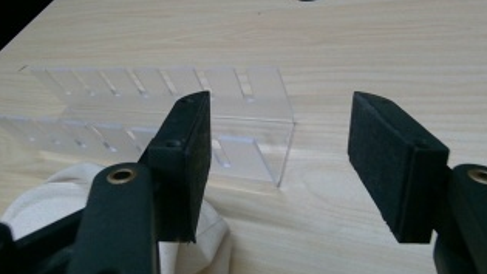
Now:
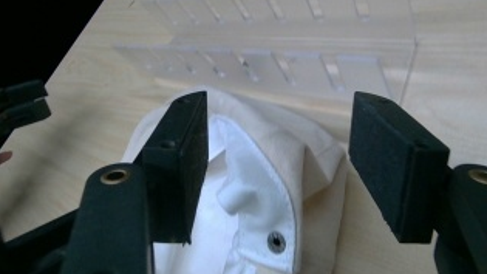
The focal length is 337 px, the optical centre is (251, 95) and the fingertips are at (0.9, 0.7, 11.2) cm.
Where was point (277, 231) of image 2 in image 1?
out of view
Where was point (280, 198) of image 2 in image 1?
out of view
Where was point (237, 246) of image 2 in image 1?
out of view
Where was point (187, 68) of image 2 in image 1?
[76, 142]
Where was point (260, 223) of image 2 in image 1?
out of view
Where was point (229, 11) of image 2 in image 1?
[125, 85]
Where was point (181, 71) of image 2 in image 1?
[70, 145]
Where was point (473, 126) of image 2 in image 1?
[339, 197]
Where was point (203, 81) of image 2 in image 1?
[93, 155]
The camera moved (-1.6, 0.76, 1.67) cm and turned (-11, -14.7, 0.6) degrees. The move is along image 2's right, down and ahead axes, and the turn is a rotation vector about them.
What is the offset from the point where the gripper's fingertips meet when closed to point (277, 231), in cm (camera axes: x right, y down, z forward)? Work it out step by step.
In image 1: out of view, so can't triangulate
Estimated depth ~ 15.6 cm
Right of the camera = (x - centre x) * depth / focal length = (277 - 251) * 15.6 / 337 = 1.2 cm
Down from the camera = (y - centre y) * depth / focal length = (231 - 95) * 15.6 / 337 = 6.3 cm
Offset = (right, down, depth) - fingertips = (1.2, 6.3, 15.6) - (0.9, 0.7, 11.2) = (0.3, 5.6, 4.4) cm
Between the fingers? no
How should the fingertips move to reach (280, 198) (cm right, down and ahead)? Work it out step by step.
In image 1: out of view, so can't triangulate
Estimated depth ~ 15.4 cm
Right of the camera = (x - centre x) * depth / focal length = (280 - 251) * 15.4 / 337 = 1.3 cm
Down from the camera = (y - centre y) * depth / focal length = (198 - 95) * 15.4 / 337 = 4.7 cm
Offset = (right, down, depth) - fingertips = (1.3, 4.7, 15.4) - (0.9, 0.7, 11.2) = (0.4, 4.0, 4.2) cm
Between the fingers? no
